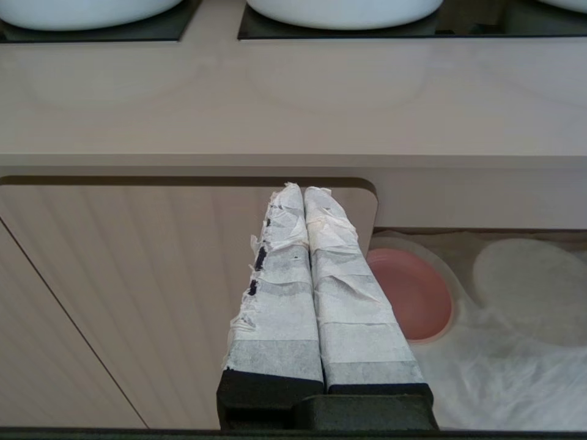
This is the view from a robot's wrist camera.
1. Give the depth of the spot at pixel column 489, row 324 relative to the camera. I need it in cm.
71.4 cm
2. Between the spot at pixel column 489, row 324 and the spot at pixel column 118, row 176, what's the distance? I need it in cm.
65.5 cm
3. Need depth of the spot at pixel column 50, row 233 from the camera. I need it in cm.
41.7 cm
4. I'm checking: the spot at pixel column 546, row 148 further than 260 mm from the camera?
Yep
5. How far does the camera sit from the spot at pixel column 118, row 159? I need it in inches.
14.2 in
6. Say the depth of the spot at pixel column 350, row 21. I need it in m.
0.536 m
